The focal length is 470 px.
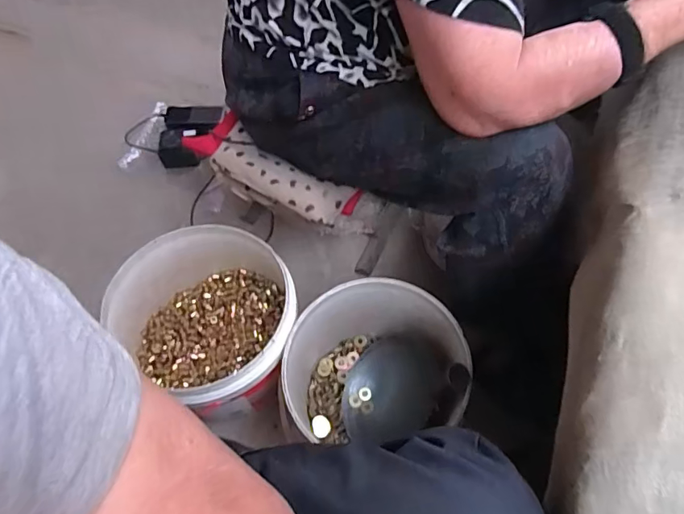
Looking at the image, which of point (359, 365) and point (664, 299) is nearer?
point (664, 299)

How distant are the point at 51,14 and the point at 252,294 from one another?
1213 mm

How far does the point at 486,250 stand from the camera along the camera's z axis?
1.629ft

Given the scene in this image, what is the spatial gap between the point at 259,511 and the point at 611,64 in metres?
0.429

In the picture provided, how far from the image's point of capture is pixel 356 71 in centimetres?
53.5

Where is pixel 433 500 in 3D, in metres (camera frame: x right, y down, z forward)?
(0.051, 0.134, 0.255)

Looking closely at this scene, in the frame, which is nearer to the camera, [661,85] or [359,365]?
[661,85]

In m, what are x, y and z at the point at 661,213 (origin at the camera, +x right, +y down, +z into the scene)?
(0.244, -0.033, 0.346)

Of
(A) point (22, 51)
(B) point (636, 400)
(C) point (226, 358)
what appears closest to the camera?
(B) point (636, 400)

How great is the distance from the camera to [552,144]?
438mm

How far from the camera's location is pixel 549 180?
44.1 cm

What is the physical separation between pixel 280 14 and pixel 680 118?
1.346ft

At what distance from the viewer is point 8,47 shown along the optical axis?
1391mm

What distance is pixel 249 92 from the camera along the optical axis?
0.612 meters

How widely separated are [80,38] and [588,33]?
1412 millimetres

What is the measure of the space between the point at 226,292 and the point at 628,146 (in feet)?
1.948

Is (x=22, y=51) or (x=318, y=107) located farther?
(x=22, y=51)

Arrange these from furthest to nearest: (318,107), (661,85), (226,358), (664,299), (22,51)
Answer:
(22,51) → (226,358) → (318,107) → (661,85) → (664,299)

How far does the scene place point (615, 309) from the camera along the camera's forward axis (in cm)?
31.4

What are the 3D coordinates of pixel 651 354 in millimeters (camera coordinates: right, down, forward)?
(195, 62, 285)

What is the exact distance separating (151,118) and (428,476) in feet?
3.480

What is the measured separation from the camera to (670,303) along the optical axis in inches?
11.86

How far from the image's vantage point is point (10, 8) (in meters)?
1.436
